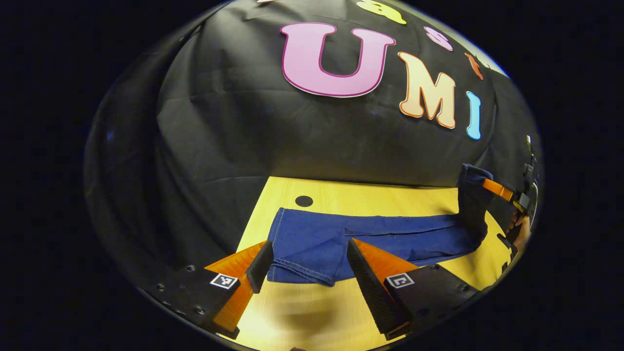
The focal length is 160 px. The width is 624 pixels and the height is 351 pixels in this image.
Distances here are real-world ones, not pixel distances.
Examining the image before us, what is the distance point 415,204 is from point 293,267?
48.9 centimetres

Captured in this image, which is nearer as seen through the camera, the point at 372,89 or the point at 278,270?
the point at 278,270

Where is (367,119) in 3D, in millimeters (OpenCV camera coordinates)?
(167, -202, 421)

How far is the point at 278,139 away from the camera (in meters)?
0.470

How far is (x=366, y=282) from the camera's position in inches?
3.21

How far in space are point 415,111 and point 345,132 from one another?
10.43 inches

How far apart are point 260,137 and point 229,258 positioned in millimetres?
442

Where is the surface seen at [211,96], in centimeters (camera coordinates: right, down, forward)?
(-31.9, -29.5, 35.1)

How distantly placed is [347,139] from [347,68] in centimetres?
25.4

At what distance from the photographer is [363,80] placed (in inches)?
13.43

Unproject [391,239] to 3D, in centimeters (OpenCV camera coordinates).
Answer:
(20.2, 17.7, 33.3)

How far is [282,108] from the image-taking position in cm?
40.5

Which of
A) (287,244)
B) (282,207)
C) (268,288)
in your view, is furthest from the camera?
(282,207)

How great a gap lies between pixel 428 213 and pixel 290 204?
0.486 metres

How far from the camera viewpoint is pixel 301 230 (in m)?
0.355

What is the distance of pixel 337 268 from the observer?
0.854ft

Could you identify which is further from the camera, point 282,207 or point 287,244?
point 282,207

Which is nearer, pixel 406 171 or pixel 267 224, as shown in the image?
pixel 267 224

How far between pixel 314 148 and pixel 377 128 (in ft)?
0.708

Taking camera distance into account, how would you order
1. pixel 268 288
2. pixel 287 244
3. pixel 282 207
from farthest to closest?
1. pixel 282 207
2. pixel 287 244
3. pixel 268 288

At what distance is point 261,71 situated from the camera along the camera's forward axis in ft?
1.066

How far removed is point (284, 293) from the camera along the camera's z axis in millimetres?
212

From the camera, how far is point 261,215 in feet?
1.308
